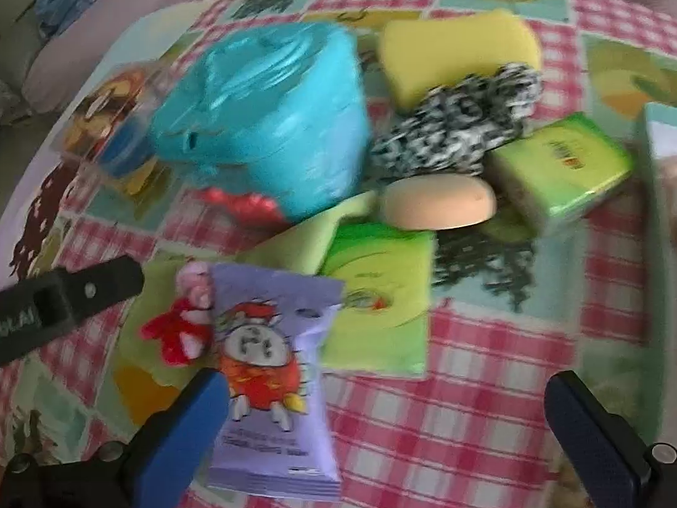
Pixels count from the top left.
To swap the purple snack packet at pixel 271,380 and the green tissue pack, which way should someone at the camera slide the green tissue pack, right or left?
left
If this picture were rotated 90 degrees counterclockwise, which of the beige sponge at pixel 438,201 or the yellow sponge at pixel 456,52 would be further left?
the yellow sponge
Suppose the right side of the image were blacked out. Would the part of the pale tray at pixel 660,226 be hidden?
yes
To move the green tissue pack onto the spot of the purple snack packet at pixel 271,380 by the shortest path, which way does it go in the image, right or left?
left
Which side of the pale tray at pixel 660,226 would you tap to send it away from the middle of the picture, right or left?
left
Which side border of the image, left or right, has less space between it and the yellow sponge at pixel 456,52?
right
